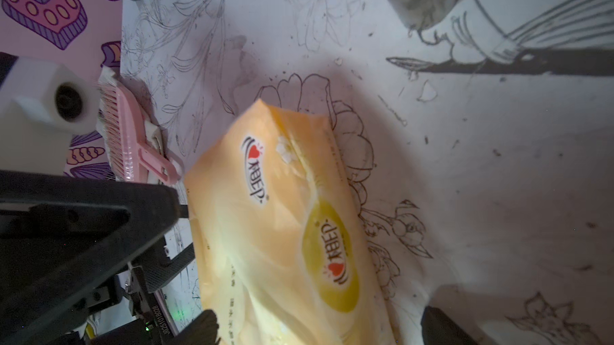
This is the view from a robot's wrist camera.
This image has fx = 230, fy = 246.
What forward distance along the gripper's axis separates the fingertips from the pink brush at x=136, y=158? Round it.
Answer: 21cm.
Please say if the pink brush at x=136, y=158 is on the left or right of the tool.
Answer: Left.
